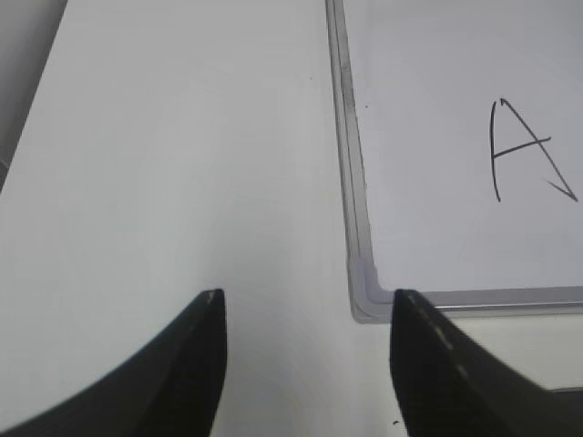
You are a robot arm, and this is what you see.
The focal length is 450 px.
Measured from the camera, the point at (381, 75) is 17.8 inches away.
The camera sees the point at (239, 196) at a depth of 15.5 inches.
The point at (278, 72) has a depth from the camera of 18.4 inches.
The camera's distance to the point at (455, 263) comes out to 13.5 inches.
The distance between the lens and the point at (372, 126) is 16.5 inches.
